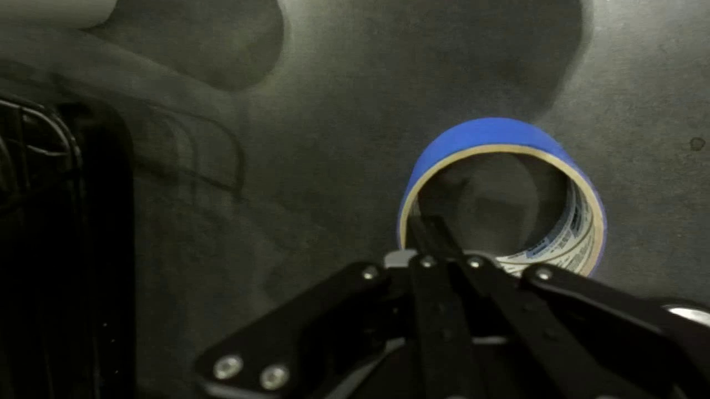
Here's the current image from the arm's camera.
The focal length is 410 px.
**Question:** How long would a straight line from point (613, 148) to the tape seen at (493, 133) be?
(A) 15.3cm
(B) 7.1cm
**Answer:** (B)

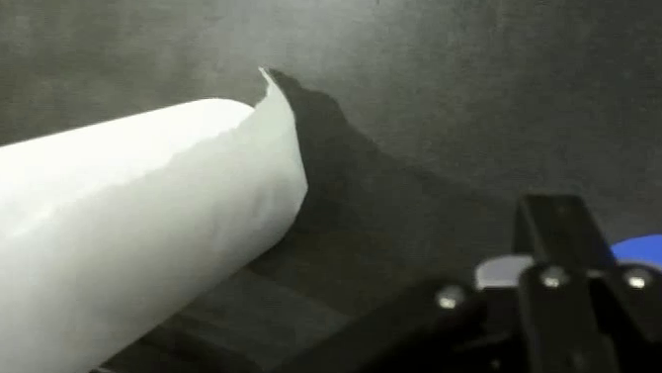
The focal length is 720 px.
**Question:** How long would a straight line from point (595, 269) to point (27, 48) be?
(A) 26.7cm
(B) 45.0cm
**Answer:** (A)

